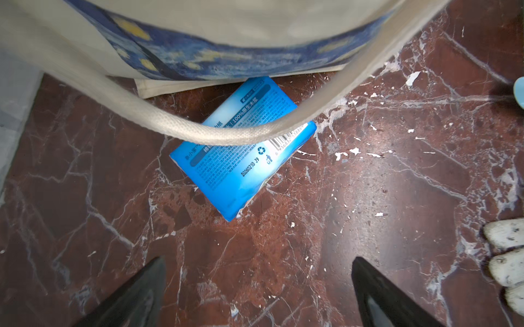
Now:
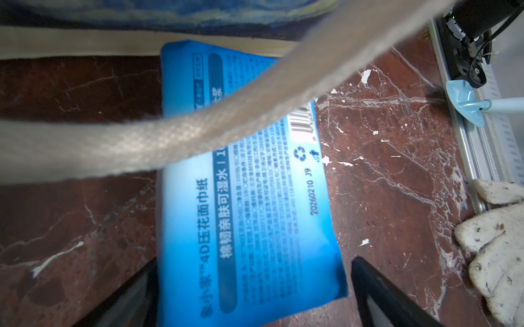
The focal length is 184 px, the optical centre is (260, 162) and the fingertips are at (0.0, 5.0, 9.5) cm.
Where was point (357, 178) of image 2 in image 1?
[382, 167]
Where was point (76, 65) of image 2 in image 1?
[207, 90]
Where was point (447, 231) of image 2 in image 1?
[475, 224]
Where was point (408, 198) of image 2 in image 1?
[433, 189]
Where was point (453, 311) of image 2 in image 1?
[460, 287]
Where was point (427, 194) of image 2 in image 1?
[459, 189]
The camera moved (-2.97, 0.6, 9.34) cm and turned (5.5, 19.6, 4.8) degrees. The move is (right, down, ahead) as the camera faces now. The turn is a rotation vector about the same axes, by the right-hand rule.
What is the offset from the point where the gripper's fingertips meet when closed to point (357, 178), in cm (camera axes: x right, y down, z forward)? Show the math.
Match in image 1: (382, 167)
Lens distortion: small
With the camera's turn undone = (382, 167) rotated by (-5.5, -19.6, -4.8) degrees = (307, 177)
Shift in x = 307 − 357 = -50 px
Pixels from centre = 307 − 260 = 47 px
Depth = (focal length × move right − pixels from centre × move ahead) / shift = (184 × (-2.97) − 47 × 9.34) / (-50) = (-546.48 − 438.98) / (-50) = -985.46 / (-50) = 19.7 cm
Right of the camera ≈ 10.4 cm
Down from the camera ≈ 1.5 cm
Offset = (right, down, depth) − fingertips = (10.4, 1.5, 19.7) − (0.0, 5.0, 9.5) = (10.4, -3.5, 10.2) cm
Between the fingers? no
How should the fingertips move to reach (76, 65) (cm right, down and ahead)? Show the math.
Match in image 1: (207, 90)
Lens distortion: small
With the camera's turn undone = (207, 90) rotated by (-5.5, -19.6, -4.8) degrees = (125, 107)
Shift in x = 125 − 76 = 49 px
Pixels from centre = 125 − 260 = -135 px
Depth = (focal length × move right − pixels from centre × move ahead) / shift = (184 × (-2.97) − (-135) × 9.34) / 49 = (-546.48 − (-1260.9)) / 49 = 714.42 / 49 = 14.6 cm
Right of the camera ≈ -14.7 cm
Down from the camera ≈ -7.3 cm
Offset = (right, down, depth) − fingertips = (-14.7, -7.3, 14.6) − (0.0, 5.0, 9.5) = (-14.7, -12.3, 5.1) cm
Between the fingers? no
